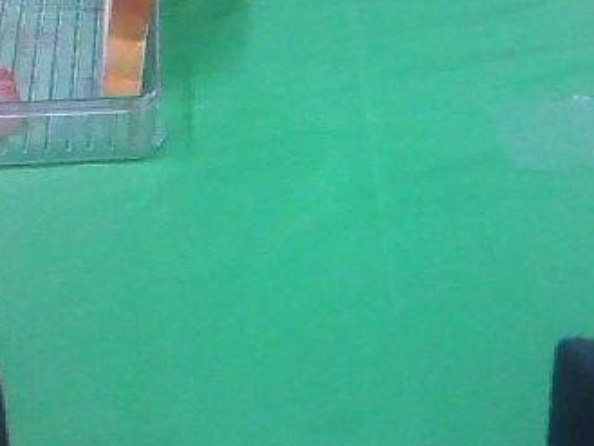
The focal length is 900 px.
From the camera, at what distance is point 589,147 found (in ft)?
1.55

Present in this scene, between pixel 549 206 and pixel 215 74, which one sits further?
pixel 215 74

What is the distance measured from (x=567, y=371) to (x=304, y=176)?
342mm

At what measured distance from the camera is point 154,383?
0.38 metres

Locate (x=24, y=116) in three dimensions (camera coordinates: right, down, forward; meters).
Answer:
(-0.130, -0.051, 0.424)

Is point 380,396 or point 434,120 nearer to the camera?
point 380,396

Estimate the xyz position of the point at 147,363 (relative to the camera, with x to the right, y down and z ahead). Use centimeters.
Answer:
(-6.4, 6.0, 38.7)

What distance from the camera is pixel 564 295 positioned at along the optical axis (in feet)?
1.37

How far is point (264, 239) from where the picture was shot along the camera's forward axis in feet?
1.41

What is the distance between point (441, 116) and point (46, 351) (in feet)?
0.77

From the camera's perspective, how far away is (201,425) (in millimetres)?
372

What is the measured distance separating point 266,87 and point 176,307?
14.6cm

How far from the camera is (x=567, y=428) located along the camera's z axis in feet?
0.38

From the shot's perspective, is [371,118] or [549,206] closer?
[549,206]

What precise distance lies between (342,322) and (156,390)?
8.6 cm

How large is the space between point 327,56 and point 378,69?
3.0 cm

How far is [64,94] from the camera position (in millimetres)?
480

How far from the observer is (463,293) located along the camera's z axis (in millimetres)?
416

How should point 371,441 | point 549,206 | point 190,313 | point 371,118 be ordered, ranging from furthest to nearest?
point 371,118 > point 549,206 > point 190,313 > point 371,441

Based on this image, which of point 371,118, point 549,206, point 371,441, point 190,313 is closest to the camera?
point 371,441

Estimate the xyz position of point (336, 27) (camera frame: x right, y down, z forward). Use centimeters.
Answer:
(2.3, -11.4, 52.1)

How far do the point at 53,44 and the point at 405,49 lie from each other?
200 mm

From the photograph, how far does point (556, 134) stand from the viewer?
0.48 m
